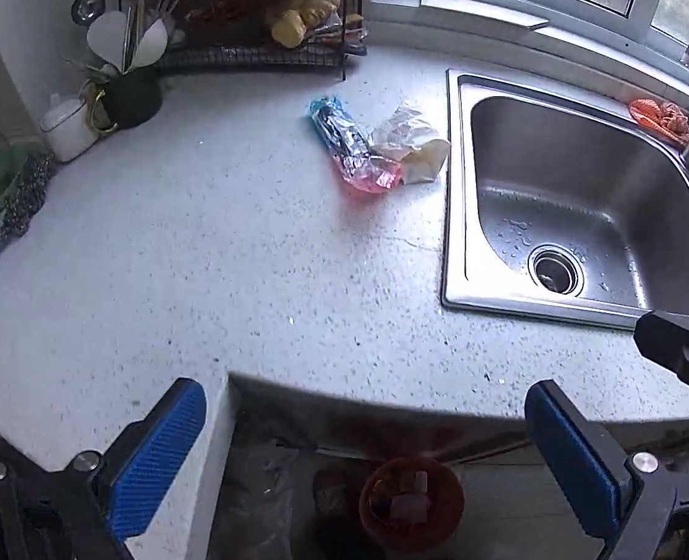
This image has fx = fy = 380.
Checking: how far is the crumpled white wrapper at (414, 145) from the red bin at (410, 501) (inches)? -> ~31.0 in.
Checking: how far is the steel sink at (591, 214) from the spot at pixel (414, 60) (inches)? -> ~16.6 in.
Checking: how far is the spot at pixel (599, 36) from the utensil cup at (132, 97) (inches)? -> ~30.5 in.
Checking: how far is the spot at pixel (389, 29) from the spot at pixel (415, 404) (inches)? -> ~22.0 in.
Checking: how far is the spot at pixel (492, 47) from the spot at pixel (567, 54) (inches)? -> ~5.3 in.
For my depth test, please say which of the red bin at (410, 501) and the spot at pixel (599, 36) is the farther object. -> The red bin at (410, 501).
